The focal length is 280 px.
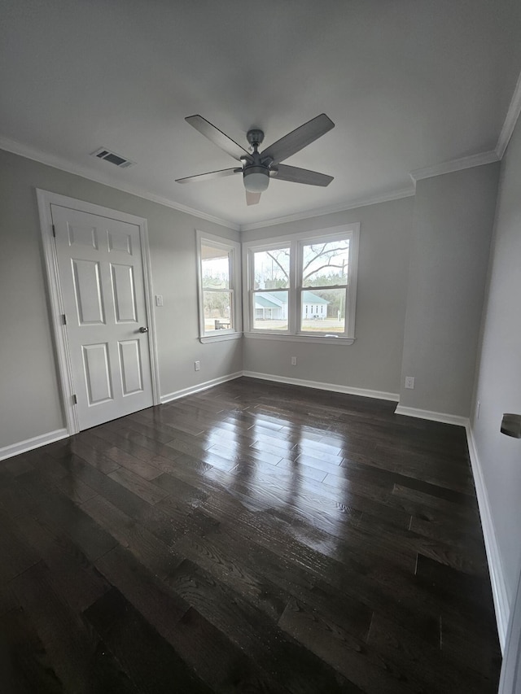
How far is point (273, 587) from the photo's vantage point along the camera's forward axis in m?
1.22

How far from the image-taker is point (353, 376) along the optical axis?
3.75 meters

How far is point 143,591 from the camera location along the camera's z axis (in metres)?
1.21

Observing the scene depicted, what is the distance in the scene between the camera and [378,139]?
2.15 m

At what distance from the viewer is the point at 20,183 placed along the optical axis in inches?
86.8

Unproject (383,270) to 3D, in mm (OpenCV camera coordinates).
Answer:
(1499, -930, 3363)

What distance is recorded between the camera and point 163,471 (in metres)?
2.06

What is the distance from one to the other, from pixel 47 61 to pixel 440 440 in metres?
3.72

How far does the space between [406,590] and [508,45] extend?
261 cm

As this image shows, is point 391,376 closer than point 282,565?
No

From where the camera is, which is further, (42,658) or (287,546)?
(287,546)

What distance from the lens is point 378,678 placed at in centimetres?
92

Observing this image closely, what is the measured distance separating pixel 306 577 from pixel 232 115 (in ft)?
8.84

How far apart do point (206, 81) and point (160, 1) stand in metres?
0.43

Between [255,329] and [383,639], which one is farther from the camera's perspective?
[255,329]

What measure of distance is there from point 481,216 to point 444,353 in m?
1.27

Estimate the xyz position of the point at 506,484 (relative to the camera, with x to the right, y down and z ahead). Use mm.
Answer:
(1119, 625, 1257)

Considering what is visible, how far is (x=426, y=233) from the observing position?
2729 millimetres

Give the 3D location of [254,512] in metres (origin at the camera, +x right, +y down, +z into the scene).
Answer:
(-0.04, 0.99, 1.65)

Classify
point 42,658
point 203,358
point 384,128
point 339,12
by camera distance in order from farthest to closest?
point 203,358 > point 384,128 > point 339,12 > point 42,658

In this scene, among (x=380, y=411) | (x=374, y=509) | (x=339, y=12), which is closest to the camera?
(x=339, y=12)

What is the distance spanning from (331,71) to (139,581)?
2751 mm

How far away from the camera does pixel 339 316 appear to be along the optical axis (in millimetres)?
3785
